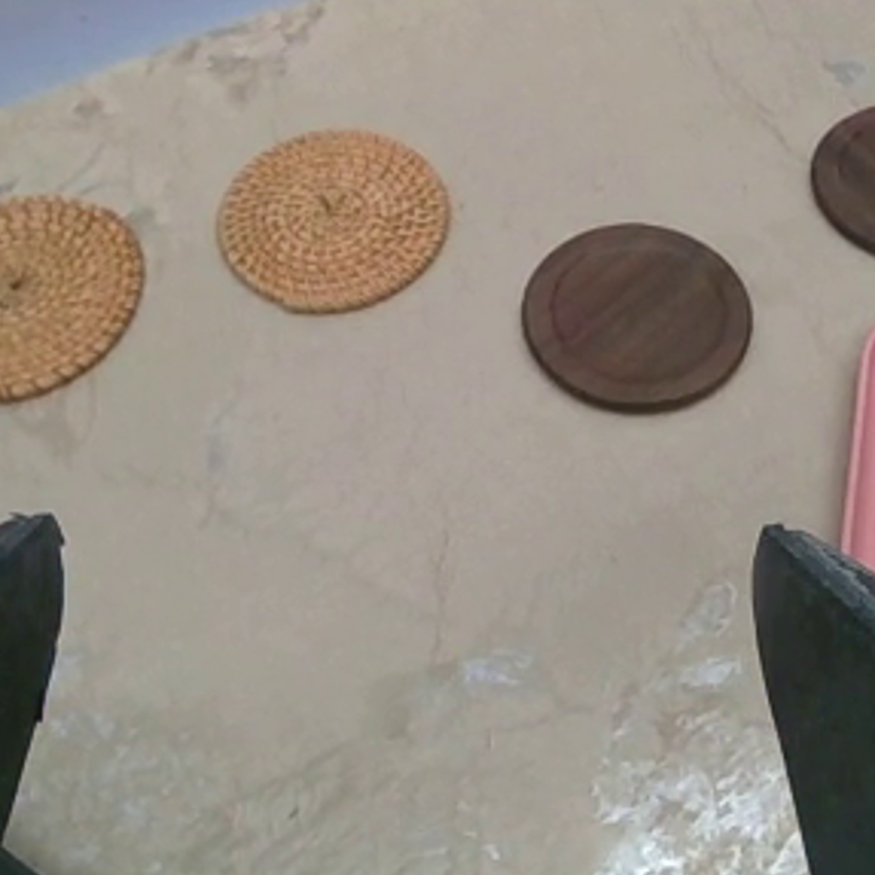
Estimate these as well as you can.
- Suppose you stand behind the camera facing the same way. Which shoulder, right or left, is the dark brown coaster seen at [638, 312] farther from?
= left
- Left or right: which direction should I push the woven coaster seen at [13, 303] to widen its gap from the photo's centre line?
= left
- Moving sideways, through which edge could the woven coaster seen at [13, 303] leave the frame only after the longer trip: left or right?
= right
